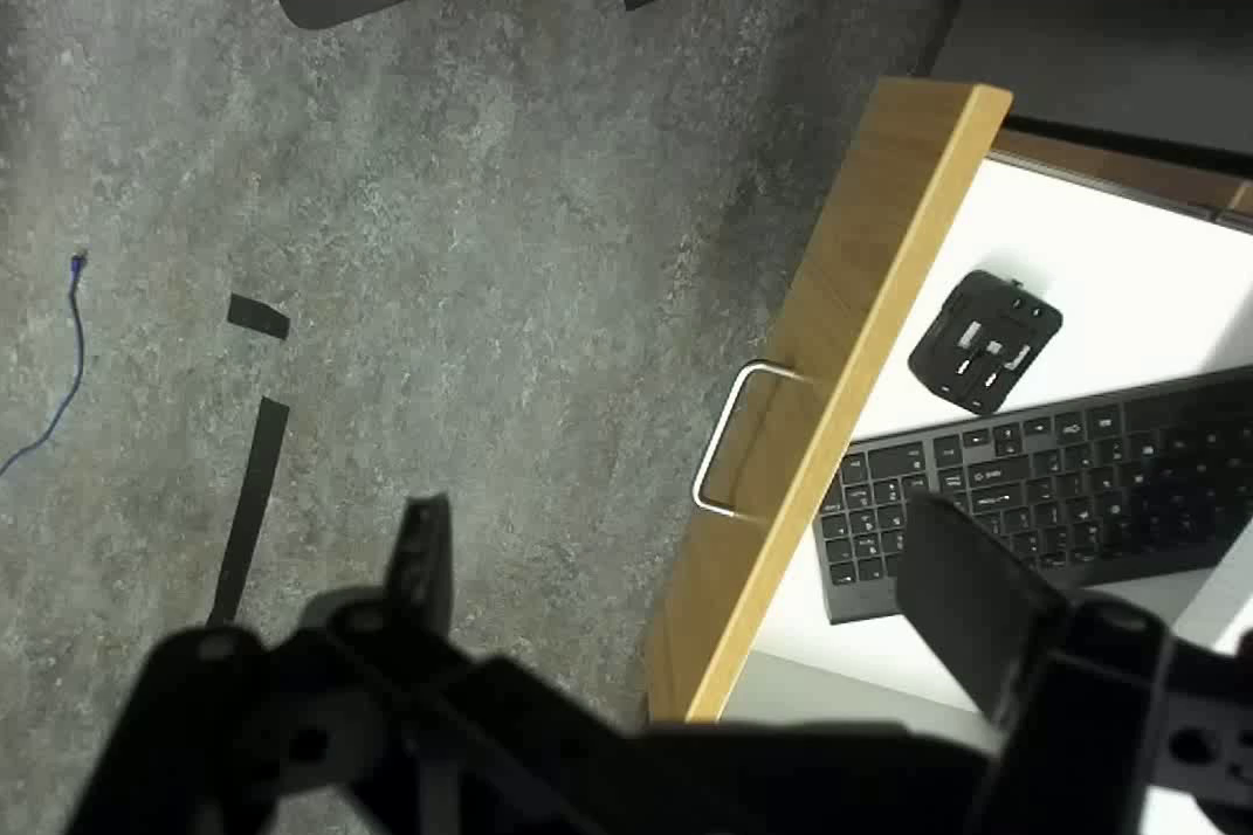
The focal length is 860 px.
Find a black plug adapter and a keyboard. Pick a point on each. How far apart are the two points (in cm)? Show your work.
Black plug adapter: pixel (988, 342), depth ≈ 51.0 cm
Keyboard: pixel (1079, 492), depth ≈ 55.9 cm
Difference across the image ≈ 12.7 cm
Depth difference = 55.9 − 51.0 = 4.9 cm
Total distance = √(difference across the image² + depth difference²) = √(12.7² + 4.9²) = 13.6 cm
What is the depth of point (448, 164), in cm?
124.7
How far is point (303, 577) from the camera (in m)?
1.57
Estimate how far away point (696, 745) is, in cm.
9.3
